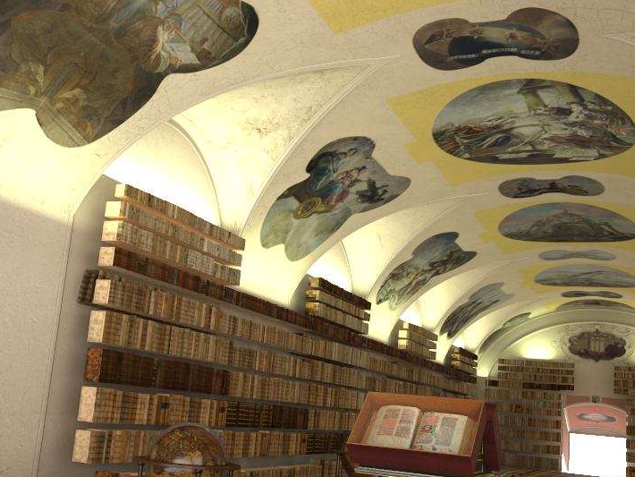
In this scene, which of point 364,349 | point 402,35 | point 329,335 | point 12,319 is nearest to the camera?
point 12,319

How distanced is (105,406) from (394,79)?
706 cm

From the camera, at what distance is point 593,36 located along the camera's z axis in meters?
11.7

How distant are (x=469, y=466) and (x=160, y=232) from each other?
6831 millimetres

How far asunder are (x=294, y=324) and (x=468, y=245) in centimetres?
838

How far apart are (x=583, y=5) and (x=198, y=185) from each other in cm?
739

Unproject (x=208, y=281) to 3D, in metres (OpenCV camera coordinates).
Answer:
(-1.93, 0.76, 14.02)

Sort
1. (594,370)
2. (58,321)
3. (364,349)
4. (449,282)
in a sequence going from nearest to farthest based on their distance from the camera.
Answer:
1. (58,321)
2. (364,349)
3. (449,282)
4. (594,370)

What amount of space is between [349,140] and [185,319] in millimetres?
4731

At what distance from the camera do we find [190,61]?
11271mm

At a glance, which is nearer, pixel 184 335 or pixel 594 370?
pixel 184 335

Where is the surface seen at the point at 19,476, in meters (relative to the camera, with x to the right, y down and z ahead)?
(-4.00, 3.19, 10.41)

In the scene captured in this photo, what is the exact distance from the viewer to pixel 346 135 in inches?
591

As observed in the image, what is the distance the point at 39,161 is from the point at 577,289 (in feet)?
87.2

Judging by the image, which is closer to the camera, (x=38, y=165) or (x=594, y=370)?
(x=38, y=165)

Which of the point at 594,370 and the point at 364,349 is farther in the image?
the point at 594,370

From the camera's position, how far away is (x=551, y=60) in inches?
502

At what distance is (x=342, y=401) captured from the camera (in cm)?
2019

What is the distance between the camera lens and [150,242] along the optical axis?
1230 centimetres

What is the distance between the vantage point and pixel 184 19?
34.4ft

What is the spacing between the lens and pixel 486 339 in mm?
37221

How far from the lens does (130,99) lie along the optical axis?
11196mm

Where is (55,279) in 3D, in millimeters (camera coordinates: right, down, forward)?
(-3720, 583, 11106)
